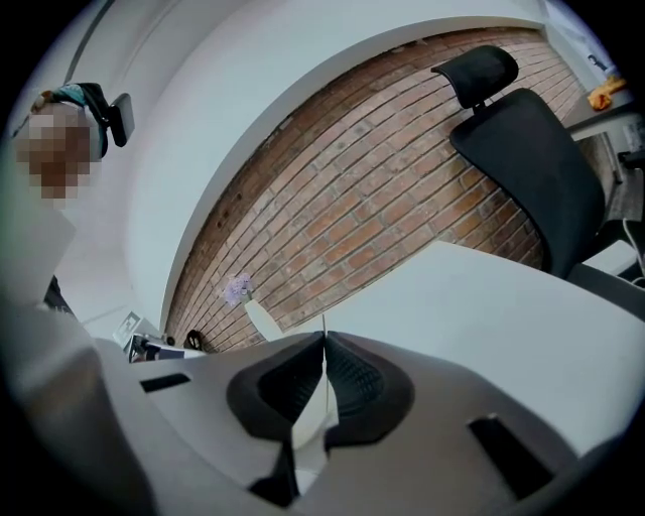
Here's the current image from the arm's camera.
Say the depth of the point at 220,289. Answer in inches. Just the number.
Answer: 31.6
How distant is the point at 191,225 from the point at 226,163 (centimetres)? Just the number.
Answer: 36.7
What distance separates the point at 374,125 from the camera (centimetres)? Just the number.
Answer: 42.7
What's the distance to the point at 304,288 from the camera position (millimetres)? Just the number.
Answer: 631
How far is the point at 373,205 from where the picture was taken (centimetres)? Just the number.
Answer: 49.1
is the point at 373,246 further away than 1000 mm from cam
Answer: no
